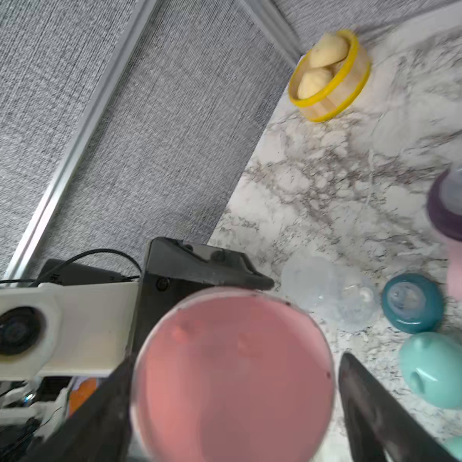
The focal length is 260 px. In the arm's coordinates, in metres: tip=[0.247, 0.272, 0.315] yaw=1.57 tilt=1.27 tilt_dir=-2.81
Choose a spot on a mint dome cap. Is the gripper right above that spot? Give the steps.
Mint dome cap: pixel (441, 370)
Spot straight below the gripper: (460, 417)
Gap right in the image ≈ 0.008 m (as if seen from straight overhead; perspective puts the point's pixel left of the landing spot)
Gap up in the image ≈ 0.033 m
Image right, in the arm's axes = (cos(yaw), sin(yaw)) = (cos(1.57), sin(1.57)) = (0.001, 1.000)
Image up, in the arm's axes = (-sin(yaw), cos(yaw)) = (-1.000, 0.001)
Move = gap right * image right + gap up * image up = 0.008 * (0.001, 1.000) + 0.033 * (-1.000, 0.001) = (-0.033, 0.008) m
New position = tip + move = (0.247, 0.272) + (-0.033, 0.008) = (0.214, 0.280) m
Length of the move = sqrt((-0.033)^2 + 0.008^2) = 0.034 m
Lined up (within 0.02 m)? 0.034 >= 0.02, so no
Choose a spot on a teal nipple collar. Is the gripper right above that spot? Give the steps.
Teal nipple collar: pixel (412, 301)
Spot straight below the gripper: (460, 417)
Gap right in the image ≈ 0.002 m
Gap up in the image ≈ 0.105 m
Image right, in the arm's axes = (cos(yaw), sin(yaw)) = (cos(1.57), sin(1.57)) = (0.001, 1.000)
Image up, in the arm's axes = (-sin(yaw), cos(yaw)) = (-1.000, 0.001)
Move = gap right * image right + gap up * image up = 0.002 * (0.001, 1.000) + 0.105 * (-1.000, 0.001) = (-0.105, 0.002) m
New position = tip + move = (0.247, 0.272) + (-0.105, 0.002) = (0.142, 0.274) m
Length of the move = sqrt((-0.105)^2 + 0.002^2) = 0.105 m
Lined up (within 0.02 m)? 0.105 >= 0.02, so no
